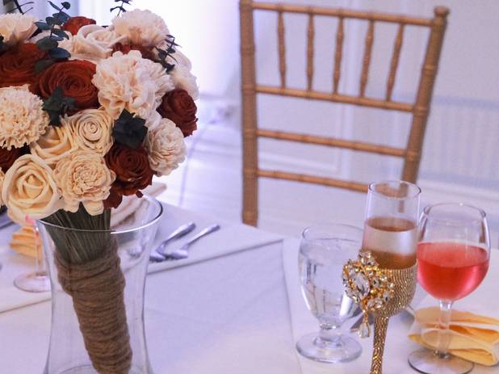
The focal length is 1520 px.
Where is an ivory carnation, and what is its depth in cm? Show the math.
Location: (131, 84)
Edges: (93, 79), (172, 89)
Size in the image = sqrt((172 - 93)^2 + (89 - 79)^2) = 80 px
Actual size ≈ 6.7 cm
Depth = focal length * actual size / size in the image = 1520 * 6.7 / 80 = 127.3 cm
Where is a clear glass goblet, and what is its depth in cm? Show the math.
Location: (327, 291)
Edges: (327, 224), (329, 362)
Size in the image = sqrt((329 - 327)^2 + (362 - 224)^2) = 138 px
Actual size ≈ 13.7 cm
Depth = focal length * actual size / size in the image = 1520 * 13.7 / 138 = 150.9 cm
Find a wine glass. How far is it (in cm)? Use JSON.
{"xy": [450, 275], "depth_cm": 147.3}
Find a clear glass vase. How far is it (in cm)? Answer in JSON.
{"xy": [99, 321], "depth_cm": 139.1}
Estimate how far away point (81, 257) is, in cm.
137.1
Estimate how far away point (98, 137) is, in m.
1.286
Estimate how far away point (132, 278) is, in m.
1.391
